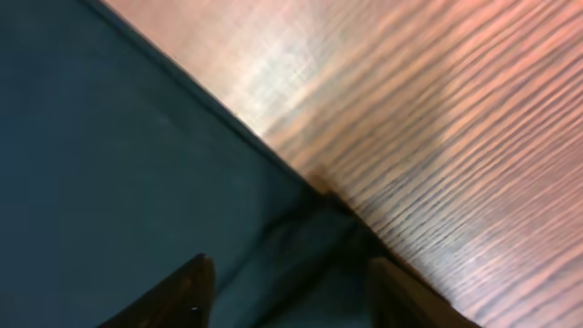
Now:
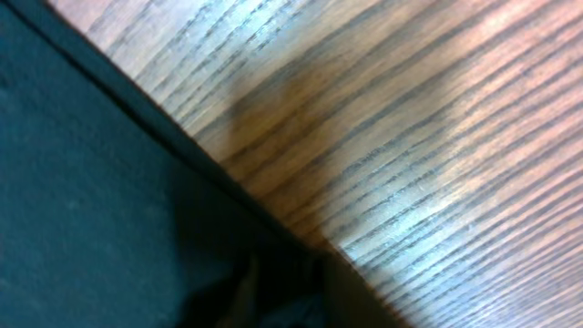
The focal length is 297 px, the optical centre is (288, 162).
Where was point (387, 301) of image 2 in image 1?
[380, 235]
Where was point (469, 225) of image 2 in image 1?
[424, 181]
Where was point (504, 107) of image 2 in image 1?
[431, 109]
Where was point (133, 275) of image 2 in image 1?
[226, 221]
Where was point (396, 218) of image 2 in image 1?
[377, 179]
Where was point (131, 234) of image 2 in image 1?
[226, 196]
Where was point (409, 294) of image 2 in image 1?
[393, 230]
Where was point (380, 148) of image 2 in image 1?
[363, 138]
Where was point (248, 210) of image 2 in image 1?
[291, 177]
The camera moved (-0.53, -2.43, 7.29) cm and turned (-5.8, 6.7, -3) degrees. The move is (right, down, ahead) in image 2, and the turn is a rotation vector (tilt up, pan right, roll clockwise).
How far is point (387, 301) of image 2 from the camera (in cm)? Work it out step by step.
Same point in image 1: (380, 235)
Lens distortion: small
With the camera's turn undone = (380, 235) rotated by (5.8, -6.7, 3) degrees = (339, 206)
Shift in y = 206 - 301 = -95 px
Pixels from centre = 206 - 162 = 44 px
Depth = (focal length × move down - pixels from centre × move ahead) / shift = (297 × (-2.43) - 44 × 7.29) / (-95) = (-721.71 - 320.76) / (-95) = -1042.47 / (-95) = 11.0 cm
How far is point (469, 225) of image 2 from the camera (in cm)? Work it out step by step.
Same point in image 1: (424, 181)
Lens distortion: small
With the camera's turn undone = (424, 181) rotated by (5.8, -6.7, 3) degrees = (383, 157)
Shift in x = 383 - 469 = -86 px
Pixels from centre = 383 - 288 = 95 px
Depth = (focal length × move right - pixels from centre × move ahead) / shift = (297 × (-0.53) - 95 × 7.29) / (-86) = (-157.41 - 692.55) / (-86) = -849.96 / (-86) = 9.9 cm
